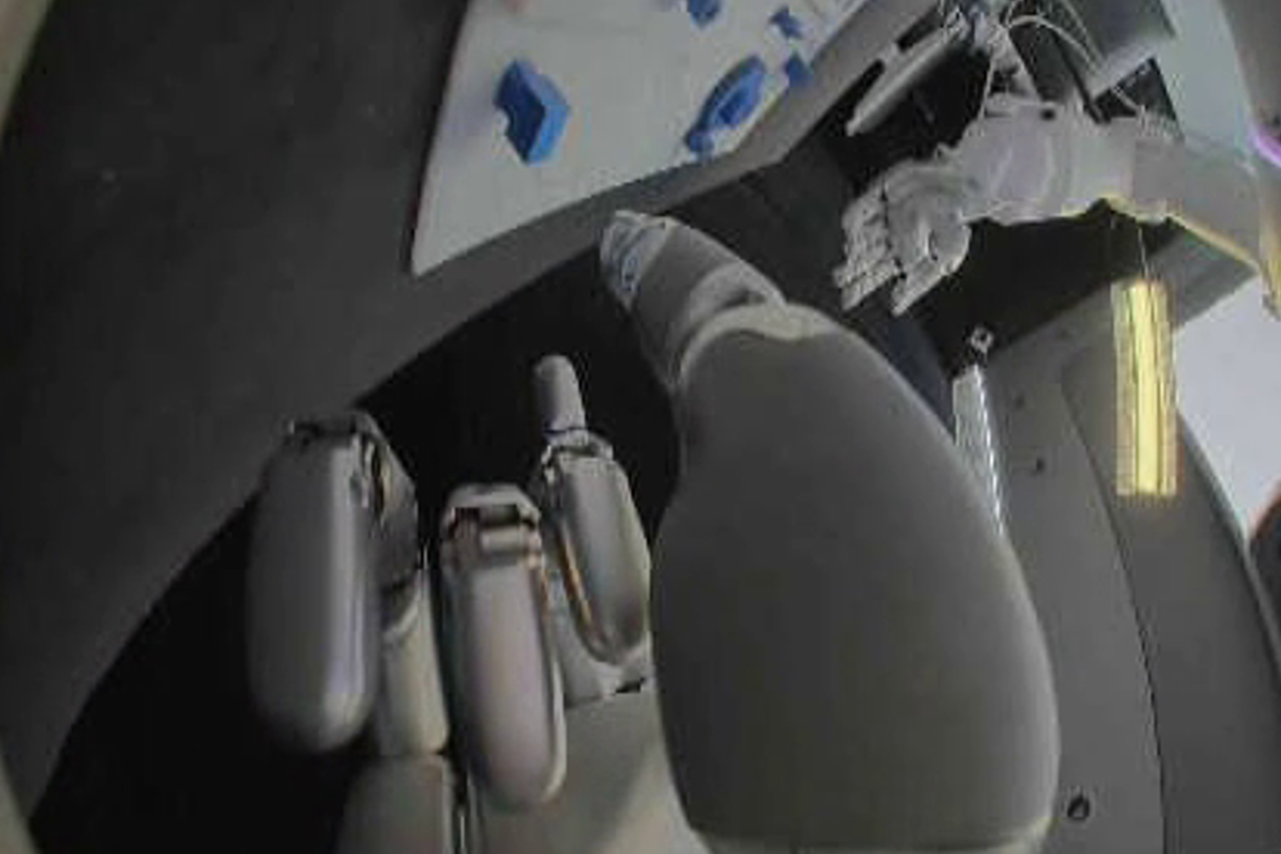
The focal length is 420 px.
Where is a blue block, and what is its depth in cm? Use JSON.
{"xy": [536, 112], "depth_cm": 12.0}
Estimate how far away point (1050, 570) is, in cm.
144.3
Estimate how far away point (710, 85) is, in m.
0.25
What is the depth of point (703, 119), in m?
0.28
